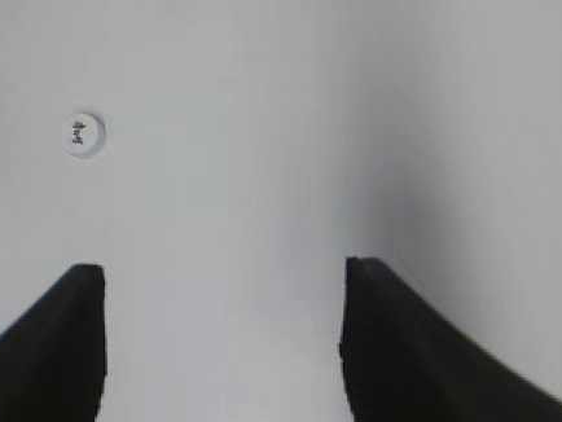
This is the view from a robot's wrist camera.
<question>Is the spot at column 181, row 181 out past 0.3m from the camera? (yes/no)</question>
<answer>Yes</answer>
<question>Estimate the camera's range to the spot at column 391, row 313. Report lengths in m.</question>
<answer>Approx. 0.098m</answer>
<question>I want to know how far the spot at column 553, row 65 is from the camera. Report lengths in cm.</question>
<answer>Approx. 39.7cm</answer>
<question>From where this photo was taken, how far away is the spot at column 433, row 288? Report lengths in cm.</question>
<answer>Approx. 38.3cm</answer>
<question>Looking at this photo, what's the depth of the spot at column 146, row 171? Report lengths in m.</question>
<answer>Approx. 0.408m</answer>
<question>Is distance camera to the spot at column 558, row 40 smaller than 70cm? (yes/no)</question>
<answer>Yes</answer>
